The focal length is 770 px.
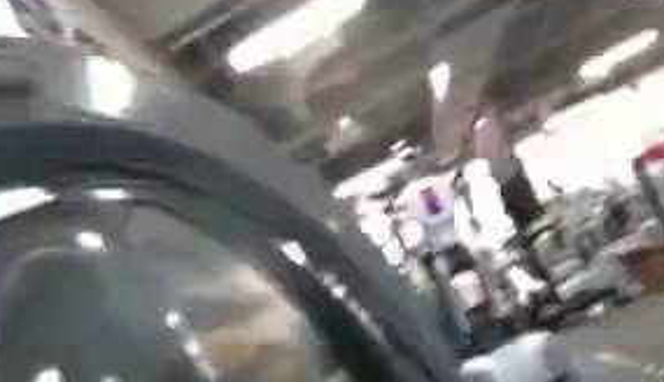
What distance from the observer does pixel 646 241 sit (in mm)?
4935

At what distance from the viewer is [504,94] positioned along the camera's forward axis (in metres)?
7.458

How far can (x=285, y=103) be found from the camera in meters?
7.679

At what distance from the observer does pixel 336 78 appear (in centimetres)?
750.7

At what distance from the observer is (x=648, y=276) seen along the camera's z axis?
16.348 ft

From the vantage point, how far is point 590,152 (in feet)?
21.888

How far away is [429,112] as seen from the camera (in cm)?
754.7

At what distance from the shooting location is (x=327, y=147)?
25.220ft
